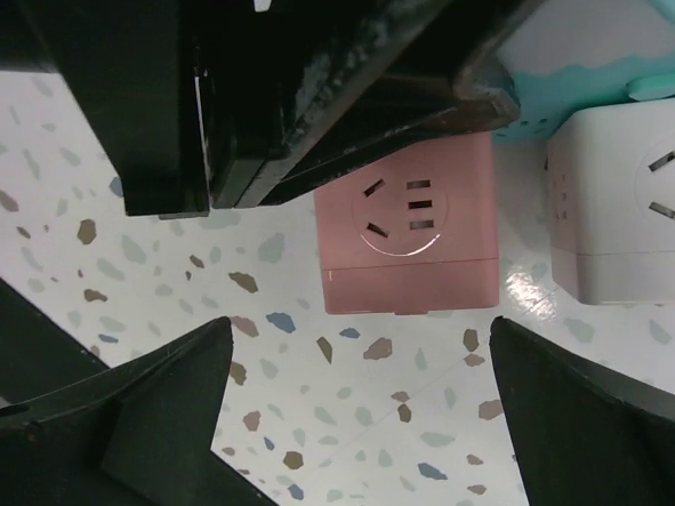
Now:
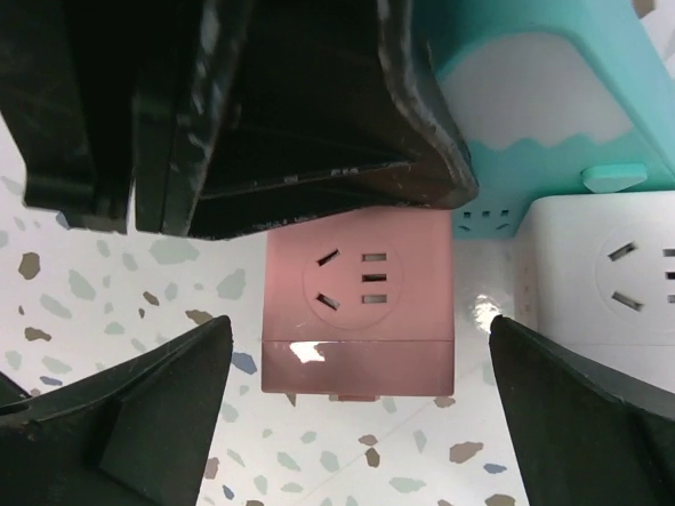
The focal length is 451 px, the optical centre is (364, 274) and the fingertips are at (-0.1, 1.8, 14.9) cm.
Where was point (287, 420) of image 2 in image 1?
[323, 377]
